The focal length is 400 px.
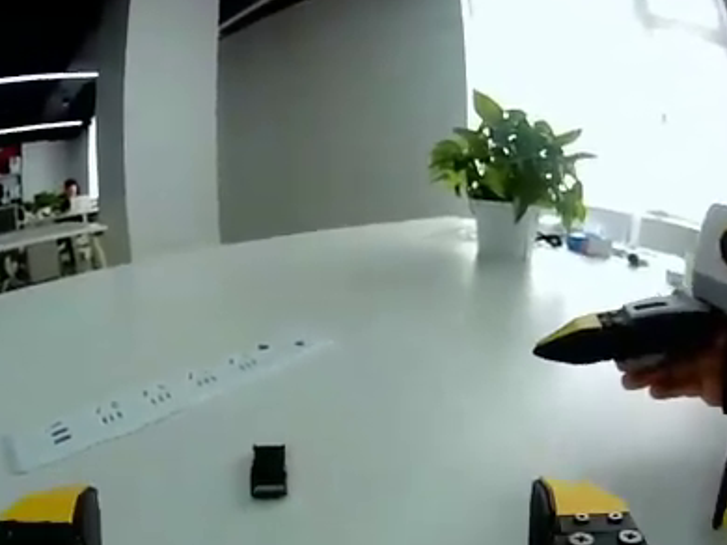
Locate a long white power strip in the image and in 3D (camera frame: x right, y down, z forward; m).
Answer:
(166, 400), at (-0.151, 0.099, 0.268)

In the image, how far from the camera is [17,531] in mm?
52

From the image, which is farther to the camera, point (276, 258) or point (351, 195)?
point (351, 195)

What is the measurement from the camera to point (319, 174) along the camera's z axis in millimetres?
2920

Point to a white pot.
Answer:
(502, 232)

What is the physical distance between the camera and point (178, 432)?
9.11 inches

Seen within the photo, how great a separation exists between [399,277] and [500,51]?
84.79 inches

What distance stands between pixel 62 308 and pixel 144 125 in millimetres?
1769

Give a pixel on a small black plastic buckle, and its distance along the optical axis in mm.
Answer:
(271, 471), 198 mm

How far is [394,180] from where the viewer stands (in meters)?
2.577

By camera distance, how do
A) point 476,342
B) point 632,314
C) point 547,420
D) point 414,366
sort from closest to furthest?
point 632,314, point 547,420, point 414,366, point 476,342

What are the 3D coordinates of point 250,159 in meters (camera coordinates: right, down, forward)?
(-0.967, -1.012, 3.293)

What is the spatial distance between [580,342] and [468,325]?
22.9 centimetres

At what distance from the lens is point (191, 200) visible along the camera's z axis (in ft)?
7.072

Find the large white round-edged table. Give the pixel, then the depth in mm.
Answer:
[437,323], 456 mm

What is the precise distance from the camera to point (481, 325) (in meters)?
0.452

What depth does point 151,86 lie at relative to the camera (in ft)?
5.868

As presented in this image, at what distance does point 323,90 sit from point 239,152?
3.479 feet

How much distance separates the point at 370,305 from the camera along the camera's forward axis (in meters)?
0.513

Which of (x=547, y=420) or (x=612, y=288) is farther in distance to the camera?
(x=612, y=288)

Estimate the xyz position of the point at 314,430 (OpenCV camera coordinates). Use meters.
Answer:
(-0.031, 0.106, 0.249)
